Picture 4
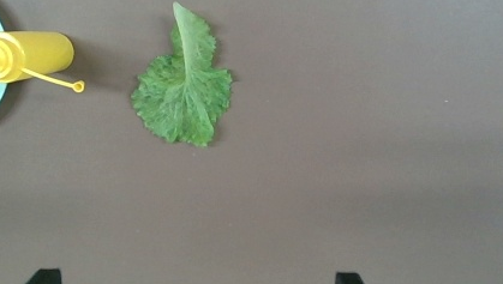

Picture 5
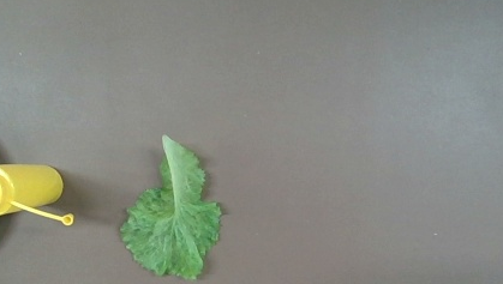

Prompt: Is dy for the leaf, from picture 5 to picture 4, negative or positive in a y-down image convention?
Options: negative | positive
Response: negative

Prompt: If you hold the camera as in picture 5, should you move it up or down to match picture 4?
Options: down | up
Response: down

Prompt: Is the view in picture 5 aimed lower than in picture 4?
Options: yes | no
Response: no

